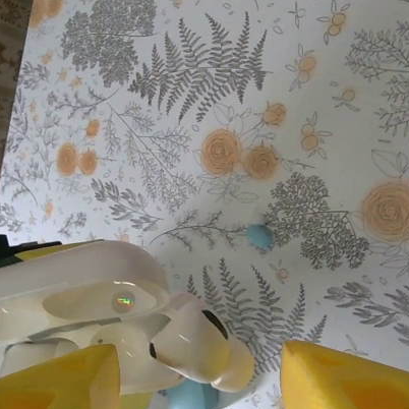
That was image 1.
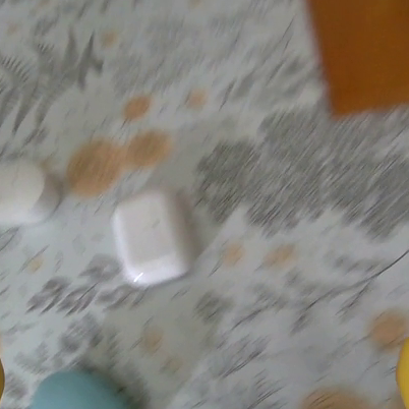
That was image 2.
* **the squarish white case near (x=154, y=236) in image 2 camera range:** 23 centimetres.
